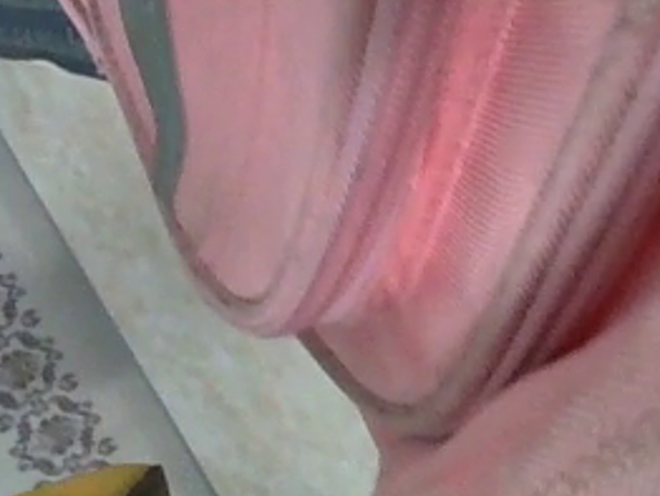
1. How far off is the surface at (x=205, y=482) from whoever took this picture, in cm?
86.0
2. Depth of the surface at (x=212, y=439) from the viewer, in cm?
75.8
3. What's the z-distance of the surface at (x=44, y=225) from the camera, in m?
0.843
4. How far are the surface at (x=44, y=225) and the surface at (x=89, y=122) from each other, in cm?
23.0
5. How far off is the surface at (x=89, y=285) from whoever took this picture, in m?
0.850
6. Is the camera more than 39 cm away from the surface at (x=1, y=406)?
yes
